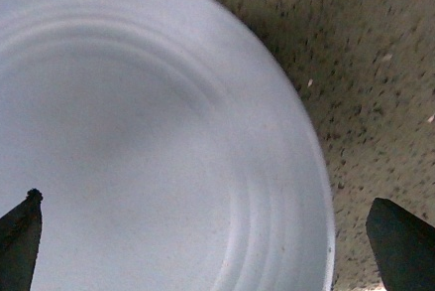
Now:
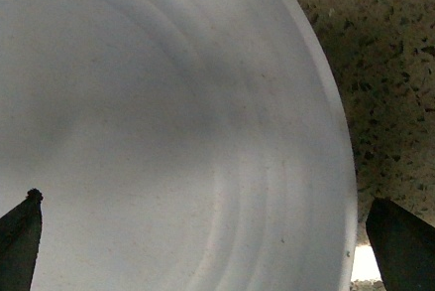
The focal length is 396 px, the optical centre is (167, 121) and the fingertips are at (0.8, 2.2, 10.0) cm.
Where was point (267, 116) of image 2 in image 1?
[267, 152]
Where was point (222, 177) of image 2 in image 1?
[236, 201]
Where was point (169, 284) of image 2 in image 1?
[196, 289]
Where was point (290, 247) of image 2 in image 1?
[289, 253]
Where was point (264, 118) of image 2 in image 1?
[265, 154]
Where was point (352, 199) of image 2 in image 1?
[330, 206]
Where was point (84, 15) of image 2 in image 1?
[127, 79]
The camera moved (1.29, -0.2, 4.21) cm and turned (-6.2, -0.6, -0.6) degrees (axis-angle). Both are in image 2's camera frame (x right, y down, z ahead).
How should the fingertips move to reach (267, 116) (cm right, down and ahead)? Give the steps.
Match in image 1: (267, 152)
Lens distortion: small
Corrected for the turn = (267, 152) rotated by (6.2, 0.6, 0.6) degrees = (271, 110)
Parallax in y = 110 - 116 = -6 px, too small to triangulate
Estimated depth ≈ 11.3 cm
Right of the camera = (x - centre x) · depth / focal length = (267 - 167) · 11.3 / 396 = 2.9 cm
Down from the camera = (y - centre y) · depth / focal length = (116 - 121) · 11.3 / 396 = -0.1 cm
From the fingertips = (right, down, depth) - fingertips = (2.9, -0.1, 11.3) - (0.8, 2.2, 10.0) = (2.1, -2.3, 1.3) cm
Between the fingers? no
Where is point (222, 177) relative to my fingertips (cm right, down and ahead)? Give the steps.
Match in image 1: (236, 201)
Lens distortion: small
Corrected for the turn = (236, 201) rotated by (6.2, 0.6, 0.6) degrees = (239, 158)
Parallax in y = 158 - 177 = -19 px
Pixels from centre = 158 - 121 = 37 px
Depth = (focal length · move down - pixels from centre · move ahead) / parallax = (396 · (-0.2) - 37 · 4.21) / (-19) = (-79.2 - 155.77) / (-19) = -234.97 / (-19) = 12.4 cm
Right of the camera = (x - centre x) · depth / focal length = (222 - 167) · 12.4 / 396 = 1.7 cm
Down from the camera = (y - centre y) · depth / focal length = (177 - 121) · 12.4 / 396 = 1.8 cm
From the fingertips = (right, down, depth) - fingertips = (1.7, 1.8, 12.4) - (0.8, 2.2, 10.0) = (0.9, -0.4, 2.4) cm
Between the fingers? no
